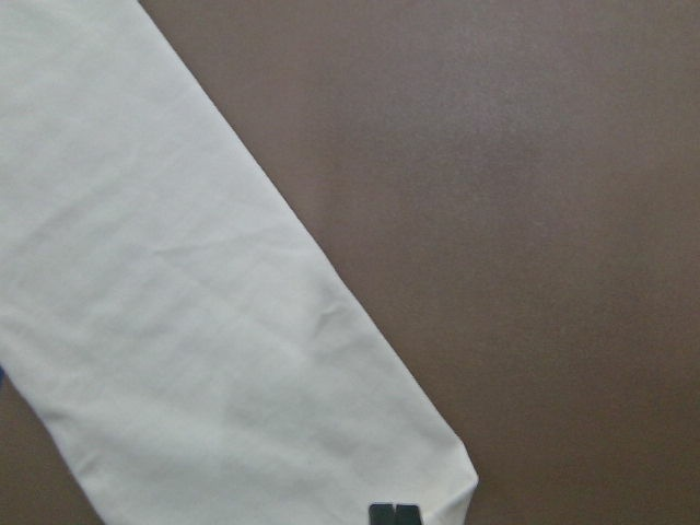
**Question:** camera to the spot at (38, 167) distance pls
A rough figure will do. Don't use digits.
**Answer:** Twenty-two centimetres

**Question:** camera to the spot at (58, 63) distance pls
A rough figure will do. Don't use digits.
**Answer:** Twenty-three centimetres

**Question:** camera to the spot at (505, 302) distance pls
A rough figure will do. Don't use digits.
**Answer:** Eighteen centimetres

